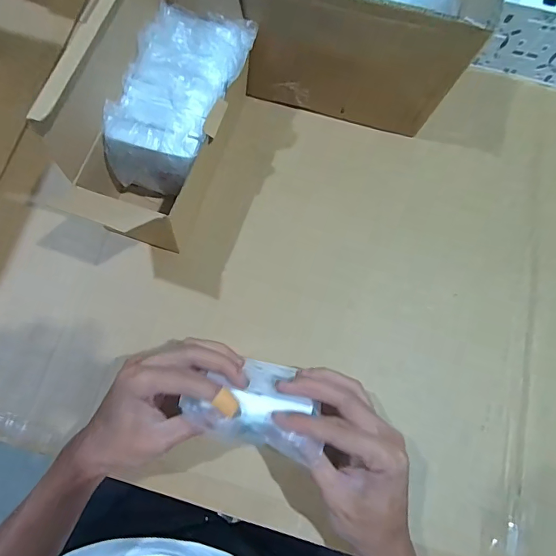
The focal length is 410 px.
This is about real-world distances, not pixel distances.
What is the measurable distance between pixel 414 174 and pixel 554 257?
17.2 cm

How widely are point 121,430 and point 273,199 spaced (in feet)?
0.946

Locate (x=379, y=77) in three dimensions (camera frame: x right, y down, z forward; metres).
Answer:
(0.101, -0.210, 0.453)

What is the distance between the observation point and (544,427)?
1.426 feet

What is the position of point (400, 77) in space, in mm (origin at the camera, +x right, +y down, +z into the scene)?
(121, -207, 447)

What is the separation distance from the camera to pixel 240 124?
1.600ft

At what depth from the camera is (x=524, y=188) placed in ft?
1.671

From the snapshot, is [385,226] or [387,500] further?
[385,226]

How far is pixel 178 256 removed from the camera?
0.438 meters

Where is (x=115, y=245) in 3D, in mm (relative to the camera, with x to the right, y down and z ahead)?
(-182, -35, 432)

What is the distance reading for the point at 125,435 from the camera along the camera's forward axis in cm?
30.0

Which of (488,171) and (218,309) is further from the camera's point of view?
(488,171)

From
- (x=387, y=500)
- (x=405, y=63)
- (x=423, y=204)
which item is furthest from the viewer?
(x=423, y=204)

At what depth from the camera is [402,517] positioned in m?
0.312

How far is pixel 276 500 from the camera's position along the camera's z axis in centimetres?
37.6

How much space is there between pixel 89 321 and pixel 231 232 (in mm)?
179

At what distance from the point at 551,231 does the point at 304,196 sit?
0.890 feet

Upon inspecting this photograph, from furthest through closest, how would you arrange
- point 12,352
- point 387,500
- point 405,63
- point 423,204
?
point 423,204 → point 405,63 → point 12,352 → point 387,500

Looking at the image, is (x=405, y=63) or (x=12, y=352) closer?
(x=12, y=352)

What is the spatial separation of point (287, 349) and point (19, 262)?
30.7 centimetres

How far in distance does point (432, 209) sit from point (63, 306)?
41.5 cm

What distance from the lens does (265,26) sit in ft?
1.432

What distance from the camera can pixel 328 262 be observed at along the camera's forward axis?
0.472 metres
